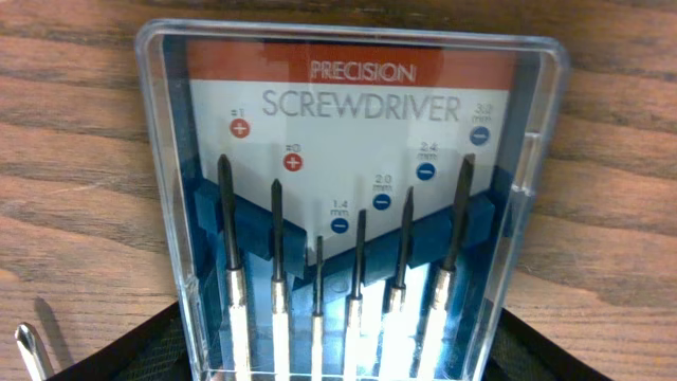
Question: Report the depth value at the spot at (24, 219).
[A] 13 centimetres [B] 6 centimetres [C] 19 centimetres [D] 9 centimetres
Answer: D

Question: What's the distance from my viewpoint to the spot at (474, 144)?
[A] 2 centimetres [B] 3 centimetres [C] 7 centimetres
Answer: C

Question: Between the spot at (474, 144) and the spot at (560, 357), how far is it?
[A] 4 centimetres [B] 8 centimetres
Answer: A

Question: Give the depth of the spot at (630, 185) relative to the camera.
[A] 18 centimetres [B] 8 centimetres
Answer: B

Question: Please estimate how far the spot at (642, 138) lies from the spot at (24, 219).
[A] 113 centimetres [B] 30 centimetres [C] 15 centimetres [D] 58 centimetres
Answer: C

